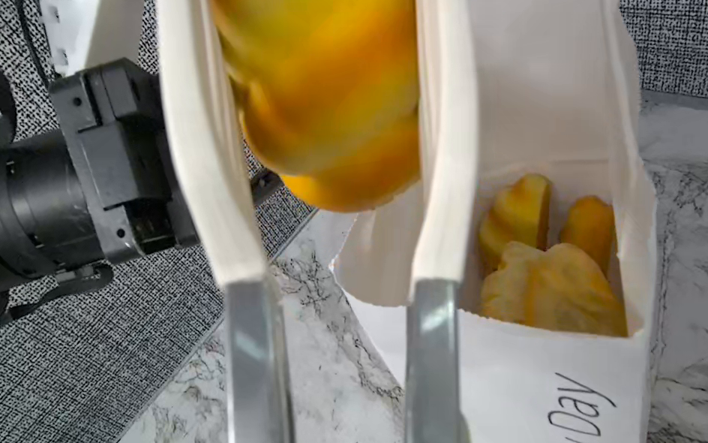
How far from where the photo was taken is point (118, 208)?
18.2cm

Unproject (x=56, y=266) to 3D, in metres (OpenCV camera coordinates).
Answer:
(-0.122, 0.018, 0.208)

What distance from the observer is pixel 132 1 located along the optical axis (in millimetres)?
219

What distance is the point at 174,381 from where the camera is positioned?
57.8 cm

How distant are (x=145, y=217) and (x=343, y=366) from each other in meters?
0.333

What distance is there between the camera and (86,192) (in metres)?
0.181

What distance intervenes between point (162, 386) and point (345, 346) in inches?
9.59

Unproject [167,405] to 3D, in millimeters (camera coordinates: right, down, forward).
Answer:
(-213, 198, 558)

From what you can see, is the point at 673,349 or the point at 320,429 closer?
the point at 673,349

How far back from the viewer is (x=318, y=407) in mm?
475

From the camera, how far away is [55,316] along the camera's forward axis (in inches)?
21.55

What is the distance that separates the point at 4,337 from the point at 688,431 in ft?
2.051

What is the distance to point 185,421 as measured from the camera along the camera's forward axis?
0.535m

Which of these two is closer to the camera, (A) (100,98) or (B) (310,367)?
(A) (100,98)

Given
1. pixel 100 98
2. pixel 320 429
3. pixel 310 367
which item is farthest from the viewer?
pixel 310 367

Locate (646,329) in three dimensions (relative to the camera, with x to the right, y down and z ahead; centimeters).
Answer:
(8.4, 2.9, 14.1)

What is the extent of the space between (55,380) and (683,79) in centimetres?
75.0

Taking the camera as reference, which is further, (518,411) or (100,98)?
(518,411)

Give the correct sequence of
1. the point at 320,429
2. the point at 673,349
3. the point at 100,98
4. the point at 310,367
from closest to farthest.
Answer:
the point at 100,98
the point at 673,349
the point at 320,429
the point at 310,367

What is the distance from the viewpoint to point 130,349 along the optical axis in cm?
61.2

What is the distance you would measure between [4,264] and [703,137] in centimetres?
55.4

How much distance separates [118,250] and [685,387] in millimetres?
385

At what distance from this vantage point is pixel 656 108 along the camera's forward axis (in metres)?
0.527
